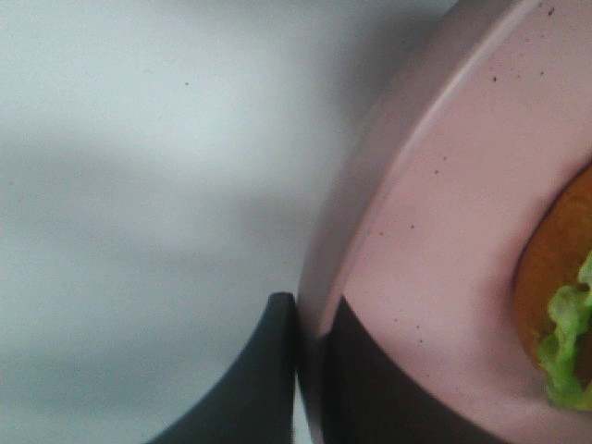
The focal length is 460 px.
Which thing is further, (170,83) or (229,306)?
(229,306)

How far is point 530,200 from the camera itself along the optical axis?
5.41 inches

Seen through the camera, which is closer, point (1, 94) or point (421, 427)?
point (421, 427)

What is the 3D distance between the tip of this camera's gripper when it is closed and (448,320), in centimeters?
5.2

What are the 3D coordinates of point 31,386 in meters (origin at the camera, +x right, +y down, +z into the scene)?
(-0.104, 0.071, 0.183)

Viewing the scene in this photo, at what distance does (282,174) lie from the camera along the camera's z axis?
0.197 m

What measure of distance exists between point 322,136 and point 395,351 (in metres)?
0.097

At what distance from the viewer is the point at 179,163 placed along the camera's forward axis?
176 millimetres

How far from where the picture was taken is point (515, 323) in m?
0.155

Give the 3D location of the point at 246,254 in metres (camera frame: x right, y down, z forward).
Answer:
(-0.022, 0.022, 0.203)

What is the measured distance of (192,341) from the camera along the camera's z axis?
0.208m

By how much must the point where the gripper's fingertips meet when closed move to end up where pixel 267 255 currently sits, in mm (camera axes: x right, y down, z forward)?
(-13, -8, 88)

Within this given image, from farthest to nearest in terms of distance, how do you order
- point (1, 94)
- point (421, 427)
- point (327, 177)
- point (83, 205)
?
point (327, 177) > point (83, 205) > point (1, 94) > point (421, 427)

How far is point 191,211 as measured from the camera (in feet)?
0.608

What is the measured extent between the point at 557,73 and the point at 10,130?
15.9 cm

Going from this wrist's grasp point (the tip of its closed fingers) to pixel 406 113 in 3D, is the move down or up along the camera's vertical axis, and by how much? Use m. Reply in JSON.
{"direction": "up", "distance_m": 0.047}

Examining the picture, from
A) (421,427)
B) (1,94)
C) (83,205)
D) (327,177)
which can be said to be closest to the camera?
(421,427)

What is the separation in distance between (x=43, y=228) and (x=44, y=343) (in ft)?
0.158

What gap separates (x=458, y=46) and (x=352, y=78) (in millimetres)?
123

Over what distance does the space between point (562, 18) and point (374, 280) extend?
76mm

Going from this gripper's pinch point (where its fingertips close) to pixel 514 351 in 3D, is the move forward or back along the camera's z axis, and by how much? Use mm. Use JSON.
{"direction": "forward", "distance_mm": 36}

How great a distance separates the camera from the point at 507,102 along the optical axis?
11.5 cm

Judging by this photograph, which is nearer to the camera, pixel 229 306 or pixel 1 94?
pixel 1 94

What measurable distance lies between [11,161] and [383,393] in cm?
14.0

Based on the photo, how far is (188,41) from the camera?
0.162 metres

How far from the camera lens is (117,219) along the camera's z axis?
174 millimetres

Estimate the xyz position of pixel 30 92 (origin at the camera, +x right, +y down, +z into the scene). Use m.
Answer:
(-0.084, -0.036, 0.148)
